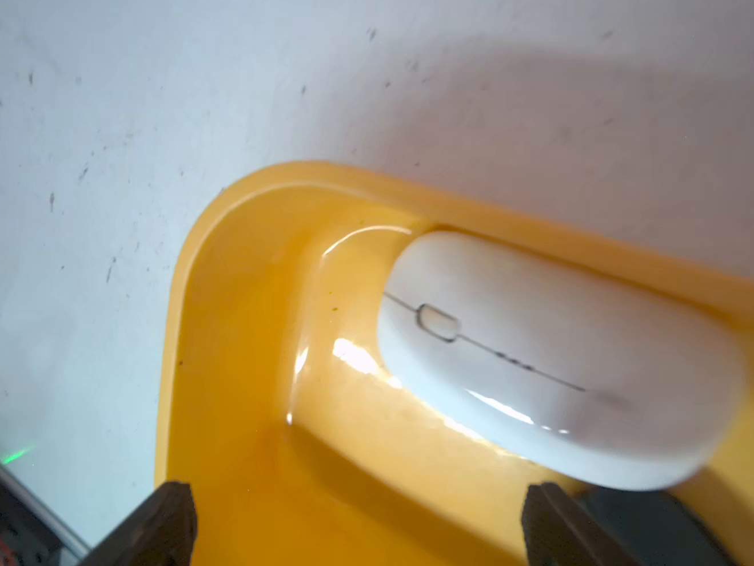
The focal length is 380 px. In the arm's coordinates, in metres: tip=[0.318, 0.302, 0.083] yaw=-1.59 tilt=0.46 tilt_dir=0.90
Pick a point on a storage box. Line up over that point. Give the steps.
Storage box: at (239, 276)
Going straight down, the gripper lands at: (438, 382)
Error right in the picture ≈ -0.065 m
Error up in the picture ≈ 0.045 m
Picture right, in the arm's axes = (cos(yaw), sin(yaw)) = (cos(-1.59), sin(-1.59)) = (-0.019, -1.000)
Picture up, in the arm's axes = (-sin(yaw), cos(yaw)) = (1.000, -0.019)
Move = error right × picture right + error up × picture up = -0.065 × (-0.019, -1.000) + 0.045 × (1.000, -0.019) = (0.046, 0.064) m
Goal = tip + move = (0.318, 0.302) + (0.046, 0.064) = (0.364, 0.366) m
Distance to move = √(0.046² + 0.064²) = 0.079 m
Lined up before the move (within 0.02 m)? 0.079 ≥ 0.02, so no
